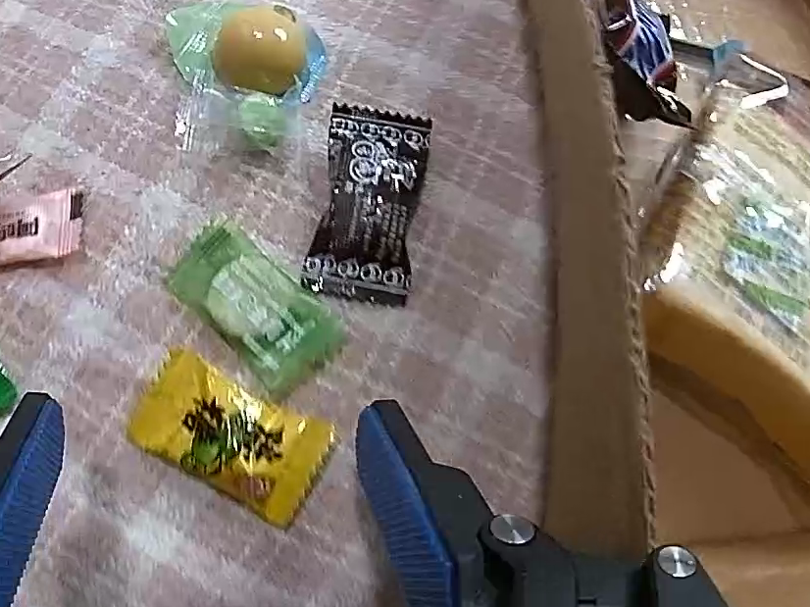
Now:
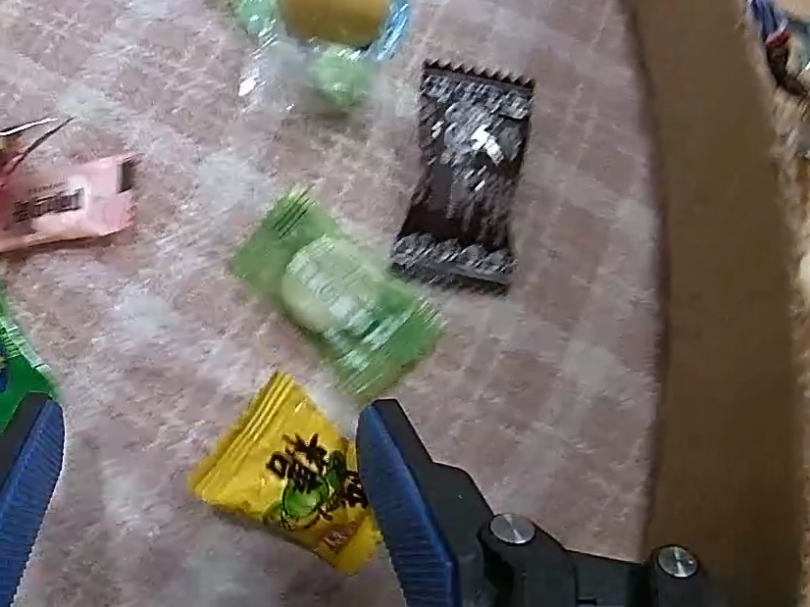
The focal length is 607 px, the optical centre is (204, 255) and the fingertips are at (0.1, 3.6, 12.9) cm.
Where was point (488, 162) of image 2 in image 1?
[387, 190]
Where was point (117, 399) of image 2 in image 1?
[68, 396]
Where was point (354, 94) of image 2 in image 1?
[272, 135]
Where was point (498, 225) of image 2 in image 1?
[395, 244]
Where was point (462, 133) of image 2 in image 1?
[365, 166]
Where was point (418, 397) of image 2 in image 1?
[327, 394]
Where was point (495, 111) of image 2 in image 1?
[396, 146]
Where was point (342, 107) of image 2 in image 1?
[262, 146]
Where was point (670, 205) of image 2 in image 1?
[559, 223]
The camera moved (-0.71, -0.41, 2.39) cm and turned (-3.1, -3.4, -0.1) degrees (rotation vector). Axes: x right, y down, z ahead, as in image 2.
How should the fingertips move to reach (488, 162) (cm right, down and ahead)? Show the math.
In image 1: (387, 190)
Lens distortion: too large to triangulate
Depth ≈ 12.3 cm
Right of the camera ≈ 6.3 cm
Down from the camera ≈ -2.1 cm
From the fingertips = (right, down, depth) − fingertips = (6.3, -2.1, 12.3) − (0.1, 3.6, 12.9) = (6.2, -5.7, -0.6) cm
Between the fingers? no
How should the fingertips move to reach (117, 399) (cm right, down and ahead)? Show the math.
In image 1: (68, 396)
Lens distortion: small
Without the rotation = (68, 396) rotated by (3.1, 3.4, 0.1) degrees = (106, 360)
Parallax in y = 360 − 399 = -39 px
Pixels from centre = 360 − 255 = 105 px
Depth = (focal length × move down − pixels from centre × move ahead) ÷ parallax = (607 × (-0.41) − 105 × 2.39) ÷ (-39) = (-248.87 − 250.95) ÷ (-39) = -499.82 ÷ (-39) = 12.8 cm
Right of the camera = (x − centre x) × depth ÷ focal length = (117 − 204) × 12.8 ÷ 607 = -1.8 cm
Down from the camera = (y − centre y) × depth ÷ focal length = (399 − 255) × 12.8 ÷ 607 = 3.0 cm
From the fingertips = (right, down, depth) − fingertips = (-1.8, 3.0, 12.8) − (0.1, 3.6, 12.9) = (-1.9, -0.6, -0.1) cm
Between the fingers? maybe
